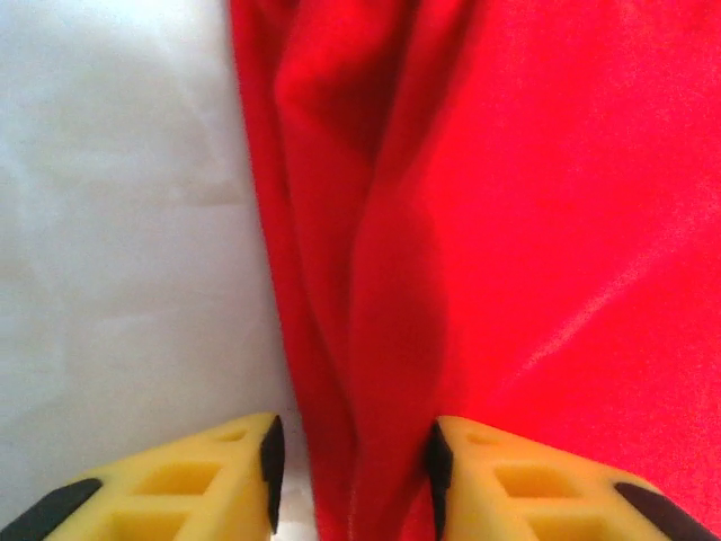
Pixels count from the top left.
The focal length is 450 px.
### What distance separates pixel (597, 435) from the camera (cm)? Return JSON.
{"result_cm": 12.2}

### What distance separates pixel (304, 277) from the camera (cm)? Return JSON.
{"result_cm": 9.2}

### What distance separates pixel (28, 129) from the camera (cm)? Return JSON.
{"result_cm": 7.2}

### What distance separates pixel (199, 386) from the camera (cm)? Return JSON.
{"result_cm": 8.8}

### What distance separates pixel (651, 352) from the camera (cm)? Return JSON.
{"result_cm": 12.4}

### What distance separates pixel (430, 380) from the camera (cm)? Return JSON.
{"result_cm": 9.4}

